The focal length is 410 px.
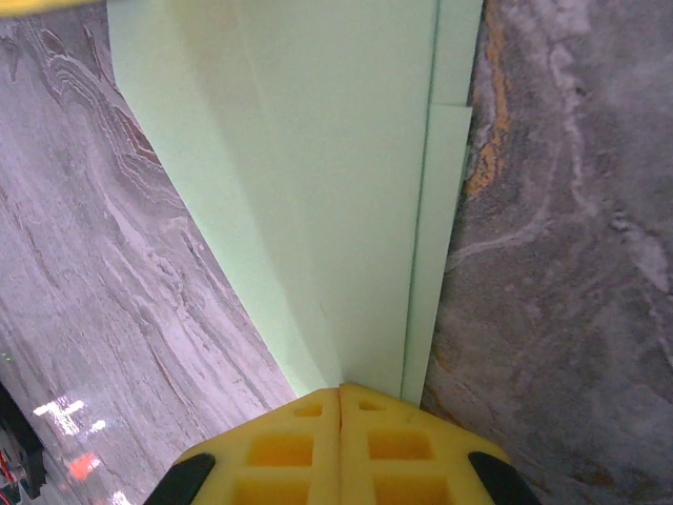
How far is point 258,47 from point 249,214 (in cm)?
3.7

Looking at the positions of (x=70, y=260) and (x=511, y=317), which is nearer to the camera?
(x=511, y=317)

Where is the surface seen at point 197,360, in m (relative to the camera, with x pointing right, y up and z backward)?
(-0.045, -0.034, -0.130)

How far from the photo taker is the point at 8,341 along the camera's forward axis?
0.891 ft

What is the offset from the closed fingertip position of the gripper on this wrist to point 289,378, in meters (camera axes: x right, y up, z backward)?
(-0.013, 0.003, -0.012)

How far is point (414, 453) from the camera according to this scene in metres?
0.072

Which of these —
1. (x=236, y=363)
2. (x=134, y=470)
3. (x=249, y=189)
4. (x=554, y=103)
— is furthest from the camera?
(x=134, y=470)

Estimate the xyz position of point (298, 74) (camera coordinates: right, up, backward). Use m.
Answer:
(-0.008, 0.035, -0.081)

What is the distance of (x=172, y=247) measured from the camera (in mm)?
121

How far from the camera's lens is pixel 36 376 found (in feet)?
0.835

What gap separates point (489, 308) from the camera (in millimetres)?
69

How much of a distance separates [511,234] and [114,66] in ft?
0.380

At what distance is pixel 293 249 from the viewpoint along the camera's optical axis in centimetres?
9.4

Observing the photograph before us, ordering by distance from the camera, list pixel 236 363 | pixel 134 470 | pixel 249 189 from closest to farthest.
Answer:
pixel 249 189 < pixel 236 363 < pixel 134 470

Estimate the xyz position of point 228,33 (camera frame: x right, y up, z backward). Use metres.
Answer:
(-0.024, 0.048, -0.089)

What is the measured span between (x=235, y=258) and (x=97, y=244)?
78mm

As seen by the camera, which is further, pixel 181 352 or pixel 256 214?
pixel 181 352

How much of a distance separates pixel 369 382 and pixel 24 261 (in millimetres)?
207

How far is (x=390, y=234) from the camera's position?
3.07 inches

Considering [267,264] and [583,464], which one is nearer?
[583,464]

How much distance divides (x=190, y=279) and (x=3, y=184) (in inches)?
5.83

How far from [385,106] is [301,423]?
5.8cm

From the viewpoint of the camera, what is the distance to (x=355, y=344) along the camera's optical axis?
90 mm

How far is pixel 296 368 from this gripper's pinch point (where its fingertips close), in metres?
0.016

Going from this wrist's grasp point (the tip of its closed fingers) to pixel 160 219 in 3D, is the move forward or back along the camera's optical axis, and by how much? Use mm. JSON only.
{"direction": "forward", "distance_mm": 28}

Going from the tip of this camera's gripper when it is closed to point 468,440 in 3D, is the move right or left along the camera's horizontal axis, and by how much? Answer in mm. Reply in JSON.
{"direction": "right", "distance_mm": 20}

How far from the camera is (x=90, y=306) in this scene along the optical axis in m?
0.171
